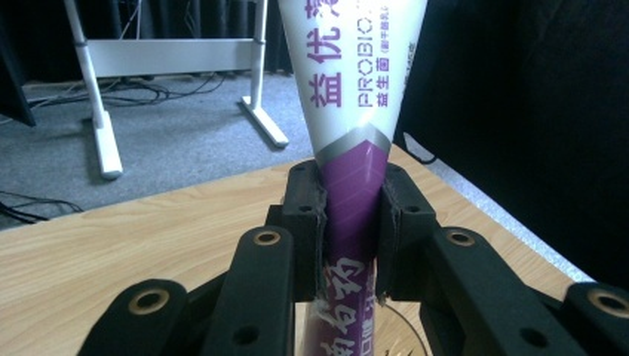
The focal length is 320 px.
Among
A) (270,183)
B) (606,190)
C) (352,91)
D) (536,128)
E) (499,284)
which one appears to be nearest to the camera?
(499,284)

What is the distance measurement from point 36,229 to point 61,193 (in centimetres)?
100.9

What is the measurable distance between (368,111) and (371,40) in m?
0.017

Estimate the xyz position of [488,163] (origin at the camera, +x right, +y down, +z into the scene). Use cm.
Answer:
(67.9, -5.6, 125.0)

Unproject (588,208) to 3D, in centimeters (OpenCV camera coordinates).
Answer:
(87.4, 9.6, 102.0)

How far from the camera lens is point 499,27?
107.9cm

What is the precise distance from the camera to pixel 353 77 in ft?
0.263

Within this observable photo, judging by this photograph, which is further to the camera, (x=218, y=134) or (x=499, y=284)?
(x=218, y=134)

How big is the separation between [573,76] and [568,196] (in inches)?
15.10

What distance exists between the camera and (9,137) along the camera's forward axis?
1309 mm

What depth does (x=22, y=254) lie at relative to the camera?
0.307 m

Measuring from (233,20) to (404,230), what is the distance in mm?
1968

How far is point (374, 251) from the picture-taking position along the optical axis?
0.304 feet

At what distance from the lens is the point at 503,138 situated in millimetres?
1176

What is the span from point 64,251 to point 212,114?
1.479m

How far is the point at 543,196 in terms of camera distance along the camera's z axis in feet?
3.676

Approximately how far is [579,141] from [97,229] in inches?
49.28

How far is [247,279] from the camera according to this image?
60 mm

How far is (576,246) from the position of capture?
3.555ft

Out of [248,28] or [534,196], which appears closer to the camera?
[534,196]

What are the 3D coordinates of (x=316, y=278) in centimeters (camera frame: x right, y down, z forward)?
(0.1, 2.5, 8.2)

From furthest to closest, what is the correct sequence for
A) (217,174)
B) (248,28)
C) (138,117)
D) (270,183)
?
(248,28)
(138,117)
(217,174)
(270,183)

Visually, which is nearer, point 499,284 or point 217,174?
point 499,284
